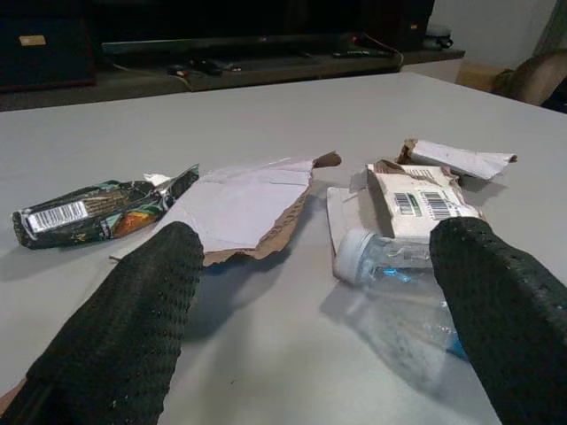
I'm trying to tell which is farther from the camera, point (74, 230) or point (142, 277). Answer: point (74, 230)
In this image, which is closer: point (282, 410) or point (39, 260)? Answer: point (282, 410)
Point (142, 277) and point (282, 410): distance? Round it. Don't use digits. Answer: eleven centimetres
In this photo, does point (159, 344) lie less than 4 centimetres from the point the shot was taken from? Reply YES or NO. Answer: NO
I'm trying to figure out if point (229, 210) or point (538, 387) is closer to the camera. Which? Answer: point (538, 387)
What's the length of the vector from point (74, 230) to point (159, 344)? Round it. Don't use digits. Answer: nineteen centimetres
